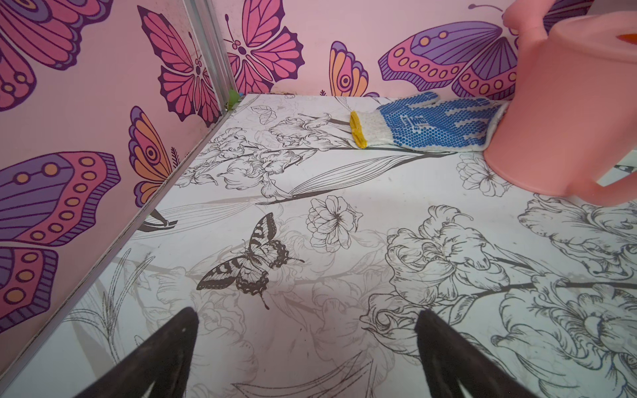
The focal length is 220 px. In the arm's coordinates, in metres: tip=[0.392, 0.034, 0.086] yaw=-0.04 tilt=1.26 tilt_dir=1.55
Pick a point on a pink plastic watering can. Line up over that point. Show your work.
Pink plastic watering can: at (565, 103)
Going straight down, the gripper lands at: (316, 363)
Error right in the picture ≈ 0.207 m
Error up in the picture ≈ 0.142 m
Picture right, in the arm's axes = (cos(yaw), sin(yaw)) = (cos(-0.04), sin(-0.04)) = (0.999, -0.040)
Picture up, in the arm's axes = (-sin(yaw), cos(yaw)) = (0.040, 0.999)
Move = error right · picture right + error up · picture up = 0.207 · (0.999, -0.040) + 0.142 · (0.040, 0.999) = (0.212, 0.134) m
Target = tip + move = (0.392, 0.034) + (0.212, 0.134) = (0.604, 0.168) m
Distance to move = √(0.212² + 0.134²) = 0.251 m
Lined up already (within 0.02 m)? 0.251 ≥ 0.02, so no
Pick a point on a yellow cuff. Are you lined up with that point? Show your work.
Yellow cuff: at (358, 130)
Going straight down, the gripper lands at: (316, 363)
Error right in the picture ≈ 0.065 m
Error up in the picture ≈ 0.238 m
Picture right, in the arm's axes = (cos(yaw), sin(yaw)) = (cos(-0.04), sin(-0.04)) = (0.999, -0.040)
Picture up, in the arm's axes = (-sin(yaw), cos(yaw)) = (0.040, 0.999)
Move = error right · picture right + error up · picture up = 0.065 · (0.999, -0.040) + 0.238 · (0.040, 0.999) = (0.074, 0.235) m
Target = tip + move = (0.392, 0.034) + (0.074, 0.235) = (0.466, 0.269) m
Distance to move = √(0.074² + 0.235²) = 0.246 m
Lined up (within 0.02 m)? 0.246 ≥ 0.02, so no
